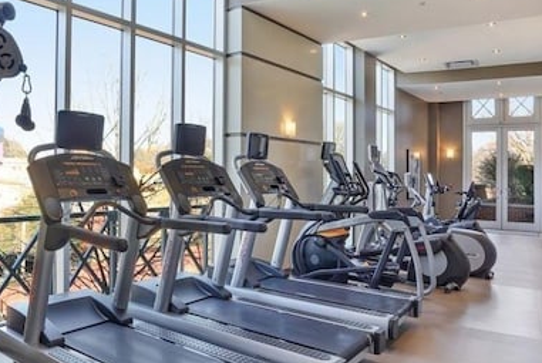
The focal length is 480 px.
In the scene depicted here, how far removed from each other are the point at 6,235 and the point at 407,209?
12.6 feet

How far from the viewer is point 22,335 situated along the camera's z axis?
10.3 ft

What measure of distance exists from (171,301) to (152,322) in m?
0.22

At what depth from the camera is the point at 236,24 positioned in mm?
6324

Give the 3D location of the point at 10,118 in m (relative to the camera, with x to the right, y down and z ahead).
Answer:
(-2.20, -0.53, 3.90)

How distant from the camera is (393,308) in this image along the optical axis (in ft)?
14.4

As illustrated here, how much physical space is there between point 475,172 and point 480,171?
0.11 metres

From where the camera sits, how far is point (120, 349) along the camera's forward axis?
305 centimetres

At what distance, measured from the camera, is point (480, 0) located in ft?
19.8

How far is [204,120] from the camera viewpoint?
6.18m

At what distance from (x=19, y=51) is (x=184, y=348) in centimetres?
207

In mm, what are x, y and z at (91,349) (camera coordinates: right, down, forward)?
(-1145, 1068, 3021)

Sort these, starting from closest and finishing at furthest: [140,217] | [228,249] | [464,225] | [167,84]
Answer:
[140,217], [228,249], [167,84], [464,225]

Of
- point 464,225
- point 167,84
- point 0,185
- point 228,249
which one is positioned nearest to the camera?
point 0,185

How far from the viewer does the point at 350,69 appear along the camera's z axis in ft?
32.4

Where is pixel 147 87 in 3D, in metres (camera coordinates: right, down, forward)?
(-1.37, -1.04, 5.22)

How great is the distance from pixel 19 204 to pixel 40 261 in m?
1.51

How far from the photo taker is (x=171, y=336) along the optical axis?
3364mm

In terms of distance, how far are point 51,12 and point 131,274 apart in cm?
254

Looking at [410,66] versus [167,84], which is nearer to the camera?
[167,84]

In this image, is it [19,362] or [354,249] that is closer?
[19,362]

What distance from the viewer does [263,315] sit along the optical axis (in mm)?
4003
